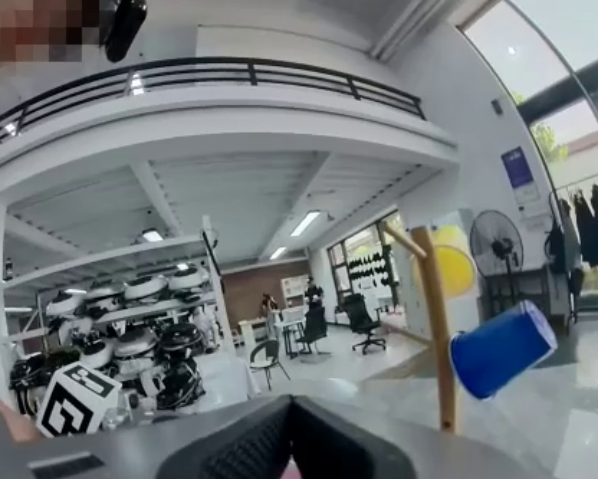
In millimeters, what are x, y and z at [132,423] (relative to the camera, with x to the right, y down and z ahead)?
(-180, 182, 140)

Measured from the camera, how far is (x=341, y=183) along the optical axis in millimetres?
3561

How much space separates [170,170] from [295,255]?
3660 millimetres

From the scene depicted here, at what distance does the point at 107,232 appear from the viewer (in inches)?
110.16

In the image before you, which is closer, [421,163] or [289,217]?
[421,163]

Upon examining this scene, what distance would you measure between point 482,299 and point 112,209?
192.23 inches

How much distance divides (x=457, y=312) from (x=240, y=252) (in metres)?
4.354

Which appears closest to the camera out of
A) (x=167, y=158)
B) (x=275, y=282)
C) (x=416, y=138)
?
(x=167, y=158)

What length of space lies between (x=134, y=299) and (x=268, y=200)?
2606mm

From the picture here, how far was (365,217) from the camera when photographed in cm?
469.3

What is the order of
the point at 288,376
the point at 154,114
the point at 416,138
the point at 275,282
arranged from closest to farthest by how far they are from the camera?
1. the point at 154,114
2. the point at 416,138
3. the point at 288,376
4. the point at 275,282

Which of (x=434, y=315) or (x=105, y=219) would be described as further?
(x=105, y=219)

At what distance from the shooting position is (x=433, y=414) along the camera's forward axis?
296mm

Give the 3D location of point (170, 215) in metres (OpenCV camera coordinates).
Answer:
(-1.784, -0.401, 2.824)

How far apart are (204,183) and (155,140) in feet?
3.969

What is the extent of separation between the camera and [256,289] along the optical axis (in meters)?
5.007

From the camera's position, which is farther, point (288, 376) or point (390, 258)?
point (390, 258)

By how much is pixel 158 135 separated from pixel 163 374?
1.744m

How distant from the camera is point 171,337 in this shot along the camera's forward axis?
1.230 meters

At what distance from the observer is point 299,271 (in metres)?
5.349

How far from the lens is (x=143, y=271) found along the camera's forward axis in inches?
70.39

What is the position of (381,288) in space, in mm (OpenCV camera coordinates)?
(1875, 1053, 4601)

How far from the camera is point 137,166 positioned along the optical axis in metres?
1.751
